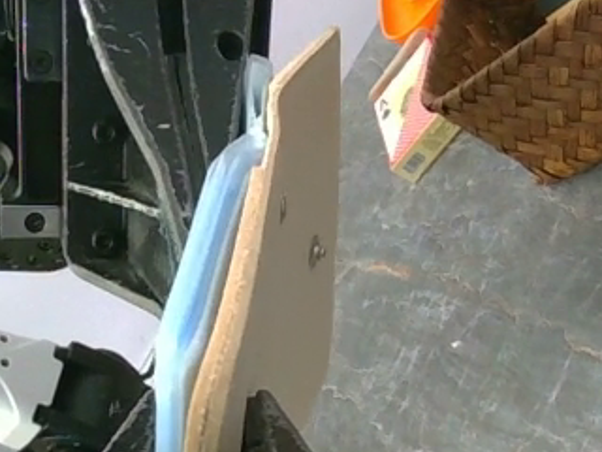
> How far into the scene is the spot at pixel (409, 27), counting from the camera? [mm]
598mm
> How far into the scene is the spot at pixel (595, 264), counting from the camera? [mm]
367mm
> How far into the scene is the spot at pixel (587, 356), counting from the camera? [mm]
344mm
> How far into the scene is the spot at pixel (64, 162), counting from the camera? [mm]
227mm
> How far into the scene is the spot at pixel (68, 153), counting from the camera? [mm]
220mm
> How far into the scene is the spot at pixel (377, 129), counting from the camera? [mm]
635mm
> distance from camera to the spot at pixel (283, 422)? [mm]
121mm
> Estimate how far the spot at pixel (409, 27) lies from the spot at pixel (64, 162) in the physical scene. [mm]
415mm
